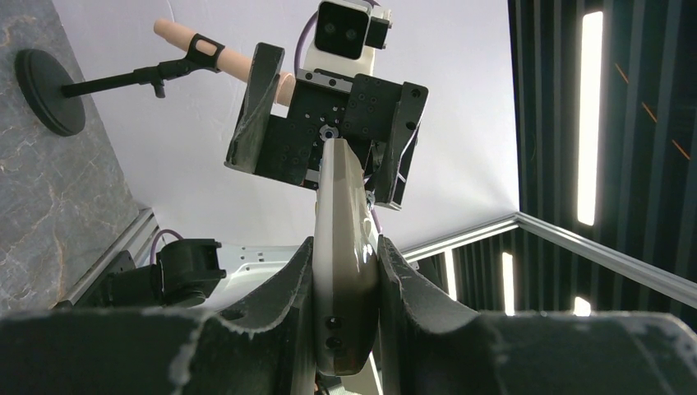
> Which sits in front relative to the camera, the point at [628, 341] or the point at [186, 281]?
the point at [628, 341]
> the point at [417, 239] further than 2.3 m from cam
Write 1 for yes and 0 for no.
0
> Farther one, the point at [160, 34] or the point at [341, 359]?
the point at [160, 34]
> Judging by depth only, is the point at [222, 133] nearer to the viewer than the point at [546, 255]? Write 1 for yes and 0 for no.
1
